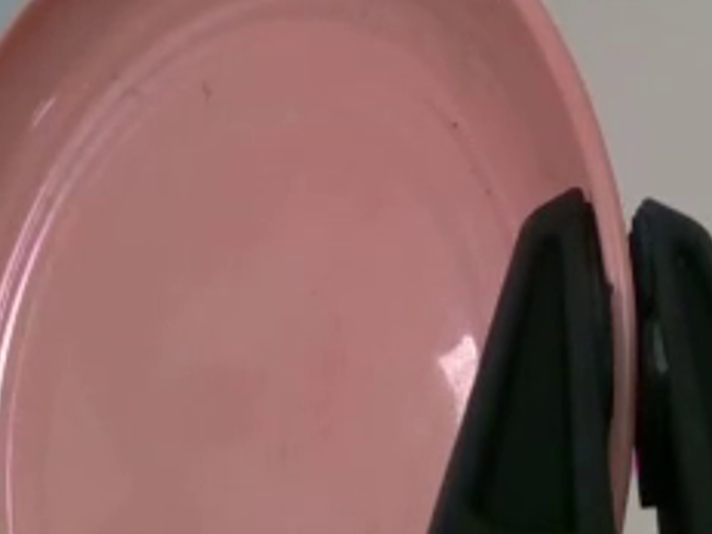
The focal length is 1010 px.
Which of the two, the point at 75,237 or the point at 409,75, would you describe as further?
the point at 75,237

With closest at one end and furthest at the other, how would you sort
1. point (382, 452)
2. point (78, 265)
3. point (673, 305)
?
point (673, 305) < point (382, 452) < point (78, 265)

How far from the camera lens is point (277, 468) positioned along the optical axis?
0.16 metres

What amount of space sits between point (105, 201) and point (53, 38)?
0.100 ft

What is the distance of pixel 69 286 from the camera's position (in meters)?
0.20

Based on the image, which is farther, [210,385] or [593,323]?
[210,385]

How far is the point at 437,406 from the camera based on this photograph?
0.473 feet

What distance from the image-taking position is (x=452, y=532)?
0.08 metres

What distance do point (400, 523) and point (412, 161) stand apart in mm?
54

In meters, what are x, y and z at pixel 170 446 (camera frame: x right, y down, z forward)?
(-0.031, 0.031, 0.177)

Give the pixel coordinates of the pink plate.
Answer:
(213, 385)

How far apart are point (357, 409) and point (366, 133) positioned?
0.04 metres

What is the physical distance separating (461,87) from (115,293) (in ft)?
0.27

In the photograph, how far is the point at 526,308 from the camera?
0.10 meters

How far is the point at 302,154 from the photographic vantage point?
0.550 ft

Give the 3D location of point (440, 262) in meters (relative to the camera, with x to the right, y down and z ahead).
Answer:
(0.012, 0.000, 0.146)

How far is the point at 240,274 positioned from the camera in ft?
0.57

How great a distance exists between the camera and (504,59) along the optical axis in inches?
5.27
